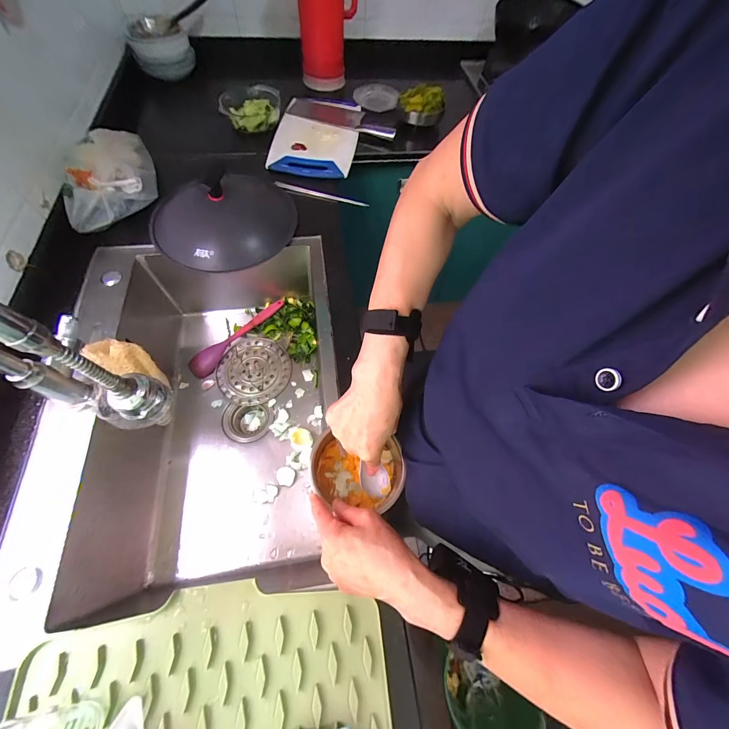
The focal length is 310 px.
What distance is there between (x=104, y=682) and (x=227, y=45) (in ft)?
4.414

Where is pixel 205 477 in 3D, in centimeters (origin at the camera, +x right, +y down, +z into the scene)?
(-32.6, 23.1, 62.5)

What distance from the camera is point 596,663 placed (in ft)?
0.781

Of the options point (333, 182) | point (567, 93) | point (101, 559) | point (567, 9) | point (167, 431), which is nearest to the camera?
point (567, 93)

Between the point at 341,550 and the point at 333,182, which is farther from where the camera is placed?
the point at 333,182

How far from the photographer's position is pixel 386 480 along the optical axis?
439 mm

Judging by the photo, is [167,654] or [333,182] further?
[333,182]

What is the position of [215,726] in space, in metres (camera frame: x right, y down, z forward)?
(-0.159, 0.386, 0.326)

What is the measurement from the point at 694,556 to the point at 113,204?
886mm

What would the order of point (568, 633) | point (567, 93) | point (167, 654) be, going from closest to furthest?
point (567, 93)
point (568, 633)
point (167, 654)

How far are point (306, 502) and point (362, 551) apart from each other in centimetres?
33.8

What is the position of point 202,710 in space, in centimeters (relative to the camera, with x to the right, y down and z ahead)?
(-17.4, 37.3, 33.0)

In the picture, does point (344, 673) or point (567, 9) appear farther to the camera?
point (567, 9)

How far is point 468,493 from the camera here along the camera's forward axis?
0.279m

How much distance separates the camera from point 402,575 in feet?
0.930

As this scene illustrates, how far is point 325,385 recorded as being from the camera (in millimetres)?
528

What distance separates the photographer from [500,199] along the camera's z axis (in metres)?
0.254

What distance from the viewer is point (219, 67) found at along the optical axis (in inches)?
35.10

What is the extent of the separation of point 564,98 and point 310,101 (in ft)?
2.934

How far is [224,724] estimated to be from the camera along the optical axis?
327 millimetres

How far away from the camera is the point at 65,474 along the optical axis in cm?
43.5

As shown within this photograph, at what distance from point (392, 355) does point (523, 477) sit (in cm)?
16.7

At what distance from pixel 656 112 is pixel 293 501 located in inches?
26.30
